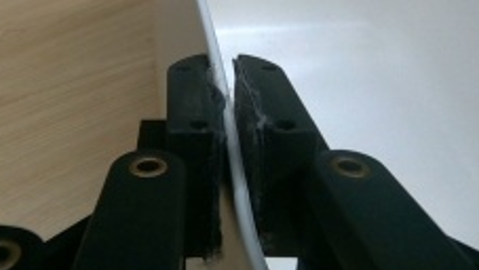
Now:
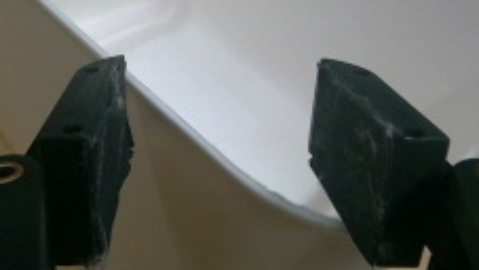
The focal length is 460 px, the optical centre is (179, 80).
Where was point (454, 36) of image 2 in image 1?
out of view
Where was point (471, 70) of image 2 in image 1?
out of view
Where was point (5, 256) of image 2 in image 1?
on the gripper
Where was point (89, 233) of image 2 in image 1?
on the gripper
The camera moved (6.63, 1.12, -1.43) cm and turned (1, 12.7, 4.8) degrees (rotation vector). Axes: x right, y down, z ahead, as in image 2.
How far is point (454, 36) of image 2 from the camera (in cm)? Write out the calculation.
Match in image 1: out of view, so can't triangulate
Depth by eye ≈ 22.9 cm
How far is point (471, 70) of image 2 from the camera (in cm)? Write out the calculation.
Match in image 1: out of view, so can't triangulate
Depth by eye ≈ 22.7 cm
